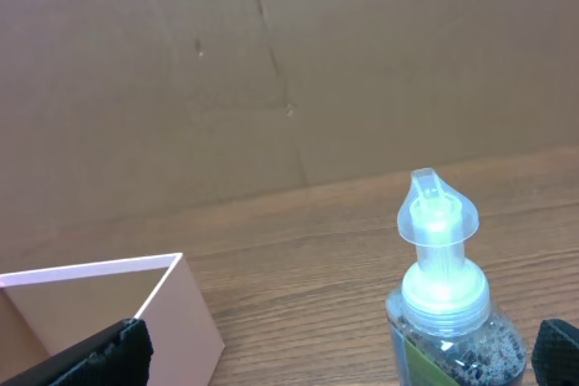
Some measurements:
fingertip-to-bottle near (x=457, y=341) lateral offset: right 5.6 centimeters
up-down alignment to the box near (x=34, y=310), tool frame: down 17.3 centimeters
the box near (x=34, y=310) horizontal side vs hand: left
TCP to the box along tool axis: 21.0 centimeters
